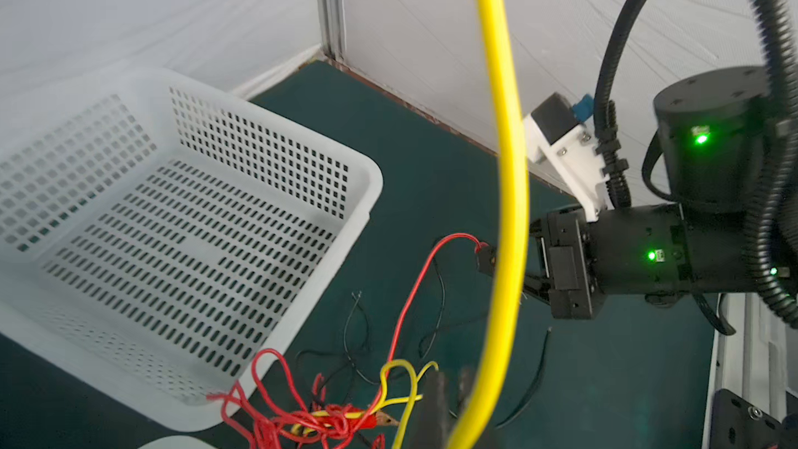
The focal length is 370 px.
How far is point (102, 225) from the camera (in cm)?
42.5
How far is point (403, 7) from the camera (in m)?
0.599
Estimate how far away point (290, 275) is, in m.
0.424
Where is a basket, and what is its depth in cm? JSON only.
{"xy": [146, 242], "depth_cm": 42.1}
